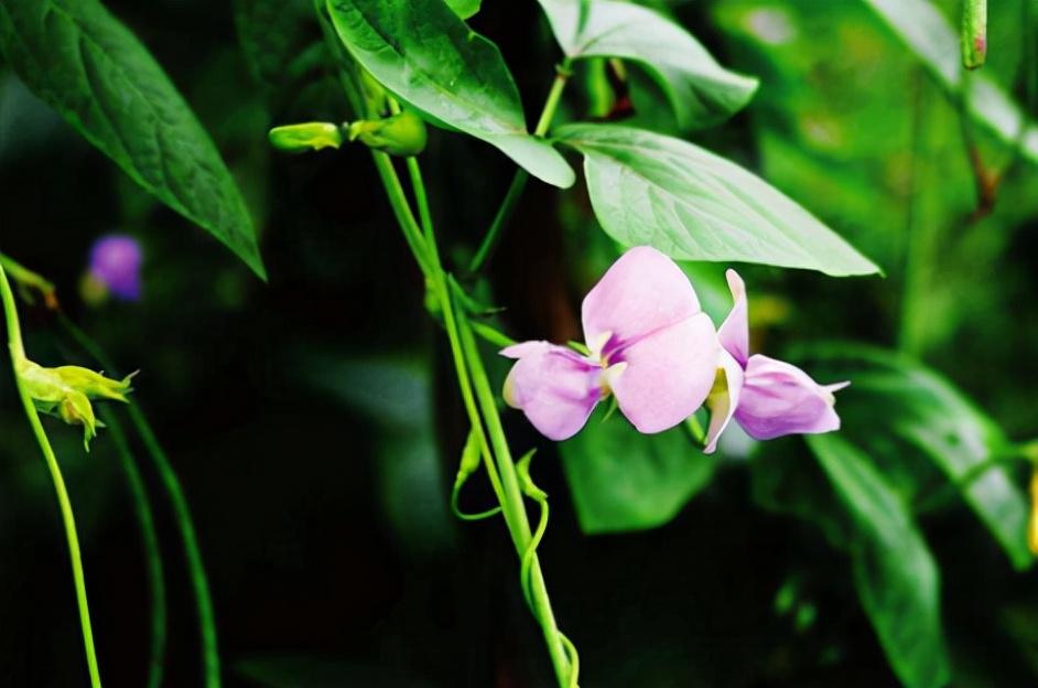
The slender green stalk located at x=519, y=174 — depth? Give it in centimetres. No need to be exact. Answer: Looks like 23 centimeters.
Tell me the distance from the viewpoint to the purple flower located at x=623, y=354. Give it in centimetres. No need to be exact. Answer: Somewhere near 21 centimeters.
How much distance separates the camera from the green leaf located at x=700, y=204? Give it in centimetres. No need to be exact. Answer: I'd say 22 centimeters.
